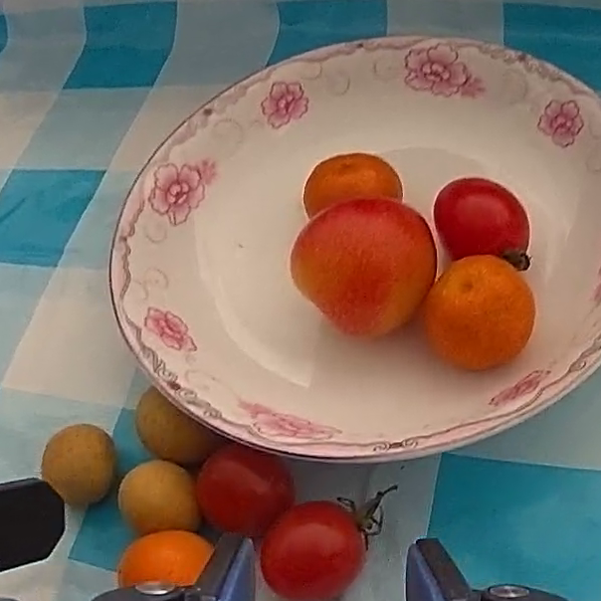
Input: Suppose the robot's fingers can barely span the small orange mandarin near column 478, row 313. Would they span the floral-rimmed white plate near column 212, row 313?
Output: no
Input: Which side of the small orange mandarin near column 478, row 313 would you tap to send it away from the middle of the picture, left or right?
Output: left
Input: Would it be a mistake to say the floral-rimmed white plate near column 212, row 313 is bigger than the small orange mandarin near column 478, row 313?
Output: no
